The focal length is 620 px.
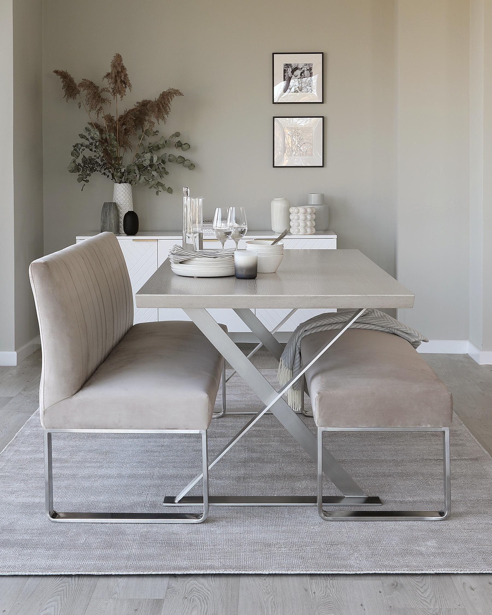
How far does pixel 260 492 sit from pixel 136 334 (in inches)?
35.3

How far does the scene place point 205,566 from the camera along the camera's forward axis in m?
1.81

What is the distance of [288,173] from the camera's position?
4.63 m

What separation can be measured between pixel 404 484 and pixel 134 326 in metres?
1.38

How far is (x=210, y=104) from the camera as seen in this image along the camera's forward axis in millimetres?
4562

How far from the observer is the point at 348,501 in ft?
7.14

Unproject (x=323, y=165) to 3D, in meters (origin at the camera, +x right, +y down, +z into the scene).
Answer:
(0.58, -1.06, 4.60)

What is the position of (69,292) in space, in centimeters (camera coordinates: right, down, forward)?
(-57, -5, 198)

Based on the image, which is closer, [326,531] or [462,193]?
[326,531]

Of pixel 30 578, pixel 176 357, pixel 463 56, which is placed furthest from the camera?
pixel 463 56

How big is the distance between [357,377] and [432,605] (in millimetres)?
696

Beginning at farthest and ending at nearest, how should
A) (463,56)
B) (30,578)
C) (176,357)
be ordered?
(463,56), (176,357), (30,578)

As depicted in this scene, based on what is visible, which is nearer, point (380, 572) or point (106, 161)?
point (380, 572)

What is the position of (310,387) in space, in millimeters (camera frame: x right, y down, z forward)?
(222, 278, 2145)

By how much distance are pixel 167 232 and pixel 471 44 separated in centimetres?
244

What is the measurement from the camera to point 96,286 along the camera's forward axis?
2.29 meters

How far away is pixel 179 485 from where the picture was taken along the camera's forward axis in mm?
2336

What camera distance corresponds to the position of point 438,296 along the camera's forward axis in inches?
172

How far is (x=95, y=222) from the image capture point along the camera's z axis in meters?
4.71

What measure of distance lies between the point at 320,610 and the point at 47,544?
0.87 meters

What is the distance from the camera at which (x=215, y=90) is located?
14.9 ft

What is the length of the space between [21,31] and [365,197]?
8.62 ft
